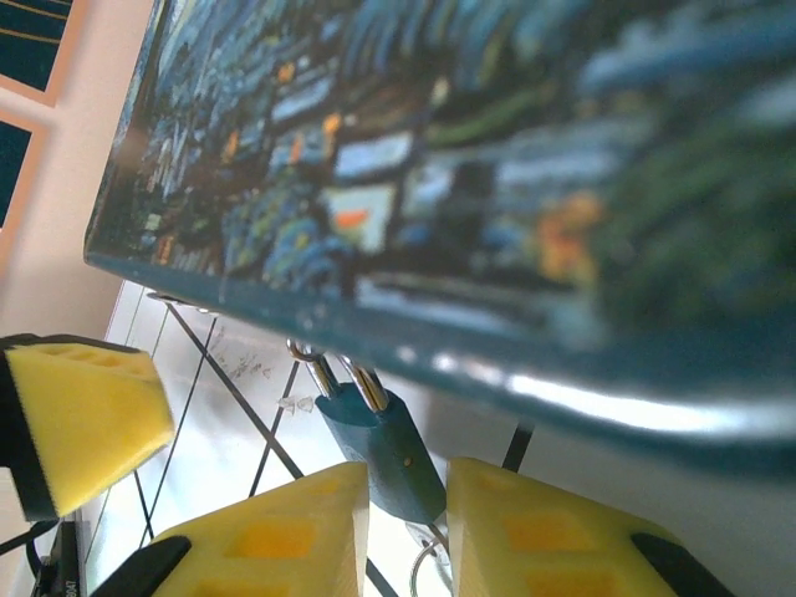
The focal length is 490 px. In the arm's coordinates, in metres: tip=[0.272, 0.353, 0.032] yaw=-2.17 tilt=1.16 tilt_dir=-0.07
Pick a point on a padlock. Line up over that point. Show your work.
Padlock: at (371, 425)
Going straight down, the gripper lands at: (408, 485)
Error right in the image ≈ 0.005 m, after correcting for the viewing angle (in raw pixels, the point is left of the landing spot)
Error up in the image ≈ 0.009 m
Image right, in the arm's axes = (cos(yaw), sin(yaw)) = (cos(-2.17), sin(-2.17)) = (-0.564, -0.826)
Image up, in the arm's axes = (-sin(yaw), cos(yaw)) = (0.826, -0.564)
Move = error right × image right + error up × image up = 0.005 × (-0.564, -0.826) + 0.009 × (0.826, -0.564) = (0.005, -0.009) m
New position = tip + move = (0.272, 0.353) + (0.005, -0.009) = (0.277, 0.344) m
Length of the move = √(0.005² + (-0.009)²) = 0.010 m
Lined up before the move (within 0.02 m)? 0.010 < 0.02, so yes
